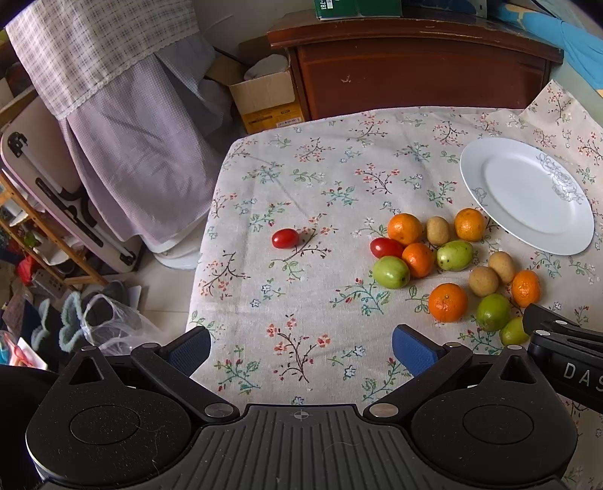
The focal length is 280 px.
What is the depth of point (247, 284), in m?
0.27
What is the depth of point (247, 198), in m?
0.34
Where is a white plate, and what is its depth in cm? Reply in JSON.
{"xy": [522, 187], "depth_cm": 26.6}
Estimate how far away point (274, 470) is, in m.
0.04
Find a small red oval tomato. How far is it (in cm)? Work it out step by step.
Pixel: (285, 239)
Edges: (271, 238), (299, 238)
Span in pixels = 299 - 271 = 28 px
Physical span ≈ 2.7 cm
Distance from the camera = focal length × physical span / span in pixels = 280 × 2.7 / 28 = 27.0 cm
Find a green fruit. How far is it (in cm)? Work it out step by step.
Pixel: (390, 271)
Edges: (391, 256), (391, 288)
Span in pixels = 288 - 256 = 32 px
Physical span ≈ 2.7 cm
Distance from the camera = focal length × physical span / span in pixels = 280 × 2.7 / 32 = 23.6 cm
